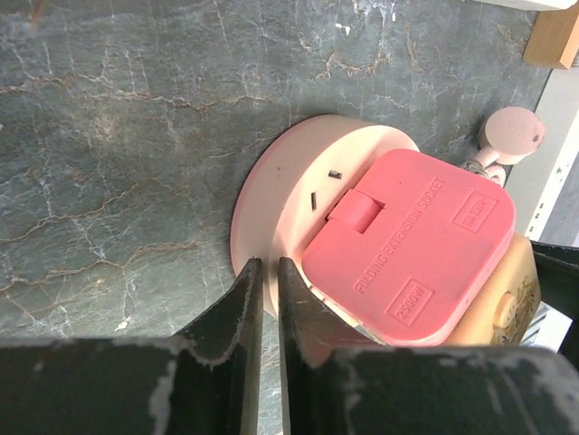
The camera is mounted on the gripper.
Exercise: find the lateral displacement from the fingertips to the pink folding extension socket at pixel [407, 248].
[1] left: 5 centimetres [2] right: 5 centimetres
2
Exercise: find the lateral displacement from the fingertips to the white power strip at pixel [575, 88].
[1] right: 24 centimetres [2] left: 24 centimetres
1
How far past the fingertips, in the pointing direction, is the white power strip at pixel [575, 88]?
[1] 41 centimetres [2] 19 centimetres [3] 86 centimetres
2
